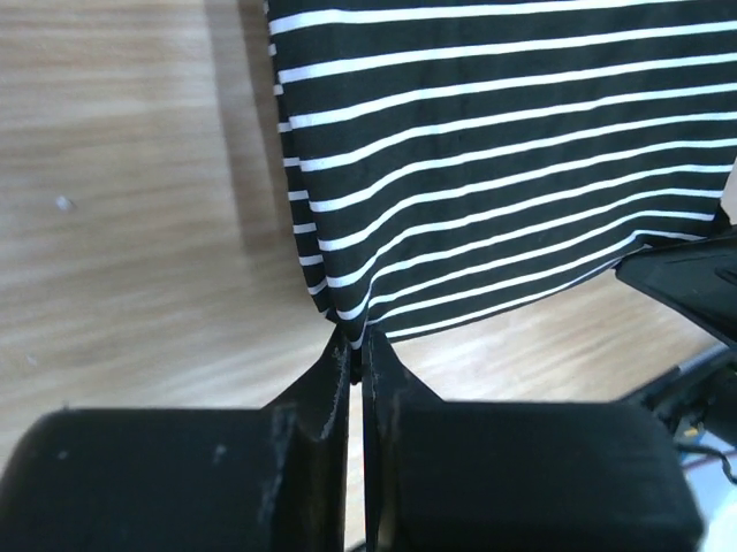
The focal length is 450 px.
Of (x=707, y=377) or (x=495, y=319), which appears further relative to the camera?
(x=707, y=377)

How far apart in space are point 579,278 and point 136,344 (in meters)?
0.170

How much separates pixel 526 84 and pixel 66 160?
135mm

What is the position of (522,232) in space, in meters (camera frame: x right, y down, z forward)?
(0.057, -0.017, 0.168)

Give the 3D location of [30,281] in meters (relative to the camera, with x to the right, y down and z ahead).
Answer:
(-0.084, 0.001, 0.110)

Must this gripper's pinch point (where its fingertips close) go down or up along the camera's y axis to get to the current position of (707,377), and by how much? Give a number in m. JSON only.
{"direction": "down", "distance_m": 0.063}

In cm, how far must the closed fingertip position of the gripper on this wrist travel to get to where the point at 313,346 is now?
2.3

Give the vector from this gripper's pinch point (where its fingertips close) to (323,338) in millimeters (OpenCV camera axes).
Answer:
(-14, 4, 15)

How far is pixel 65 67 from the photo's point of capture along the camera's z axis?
0.097 m

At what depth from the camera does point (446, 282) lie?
0.536 feet

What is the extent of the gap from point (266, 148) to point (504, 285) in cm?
10.3

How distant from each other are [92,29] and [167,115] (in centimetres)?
2.2

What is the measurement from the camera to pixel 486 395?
0.233 meters

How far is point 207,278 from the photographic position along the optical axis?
133mm

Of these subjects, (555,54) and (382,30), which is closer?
(382,30)

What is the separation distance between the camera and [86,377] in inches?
4.99

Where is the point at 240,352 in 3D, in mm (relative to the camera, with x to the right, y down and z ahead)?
(-43, 24, 149)

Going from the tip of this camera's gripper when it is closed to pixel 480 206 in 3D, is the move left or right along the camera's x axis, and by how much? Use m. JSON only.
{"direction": "right", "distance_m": 0.042}

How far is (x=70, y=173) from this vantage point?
4.15 inches

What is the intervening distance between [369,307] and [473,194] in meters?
0.053

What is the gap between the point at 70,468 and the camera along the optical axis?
1.22 inches

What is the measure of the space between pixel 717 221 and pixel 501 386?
0.399 feet

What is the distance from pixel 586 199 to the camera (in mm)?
173

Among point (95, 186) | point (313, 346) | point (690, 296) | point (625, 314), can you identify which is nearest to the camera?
point (95, 186)

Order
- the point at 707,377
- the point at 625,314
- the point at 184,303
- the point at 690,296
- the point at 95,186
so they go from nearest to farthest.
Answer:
the point at 95,186, the point at 184,303, the point at 690,296, the point at 625,314, the point at 707,377

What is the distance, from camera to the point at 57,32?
0.309 ft
